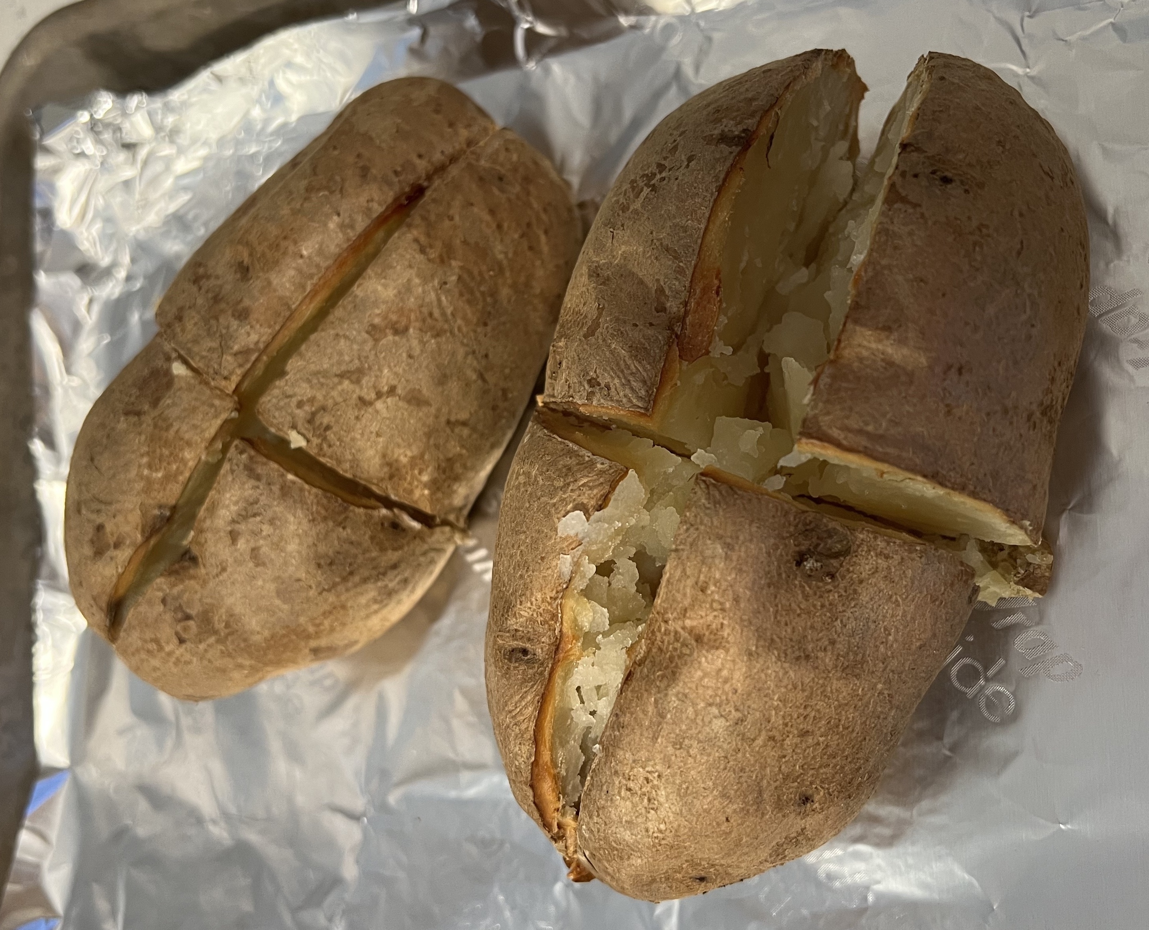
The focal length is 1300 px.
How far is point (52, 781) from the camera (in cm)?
28.7
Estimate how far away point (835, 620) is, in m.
0.187
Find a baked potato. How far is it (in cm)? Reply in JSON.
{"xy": [779, 464], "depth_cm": 19.6}
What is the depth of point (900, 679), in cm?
19.4
